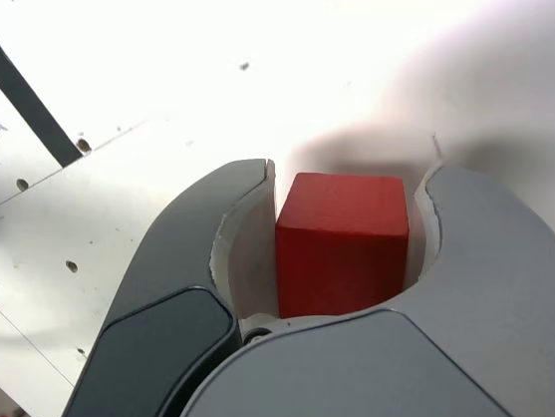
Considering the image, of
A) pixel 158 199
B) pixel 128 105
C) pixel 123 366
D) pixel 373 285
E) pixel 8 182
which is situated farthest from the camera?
pixel 8 182

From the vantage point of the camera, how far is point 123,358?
0.213 feet

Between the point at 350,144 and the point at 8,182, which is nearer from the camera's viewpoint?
the point at 350,144

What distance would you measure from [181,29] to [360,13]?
81 mm

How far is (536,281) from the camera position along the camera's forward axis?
0.219 feet

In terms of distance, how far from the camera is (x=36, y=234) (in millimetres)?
273

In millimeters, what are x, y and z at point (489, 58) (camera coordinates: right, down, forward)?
(85, -60, 154)

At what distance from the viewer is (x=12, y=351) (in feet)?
1.201

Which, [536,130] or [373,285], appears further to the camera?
[536,130]

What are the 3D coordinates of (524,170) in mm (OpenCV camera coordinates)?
(110, -17, 173)

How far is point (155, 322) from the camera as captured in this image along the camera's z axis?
70 mm

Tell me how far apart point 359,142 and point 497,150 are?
0.198 ft

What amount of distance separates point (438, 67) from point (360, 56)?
0.033 m

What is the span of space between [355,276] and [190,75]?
128 mm

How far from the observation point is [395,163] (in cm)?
18.6

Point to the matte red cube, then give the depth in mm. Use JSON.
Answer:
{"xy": [342, 244], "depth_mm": 114}

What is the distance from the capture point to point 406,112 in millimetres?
173

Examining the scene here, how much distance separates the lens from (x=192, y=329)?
68mm
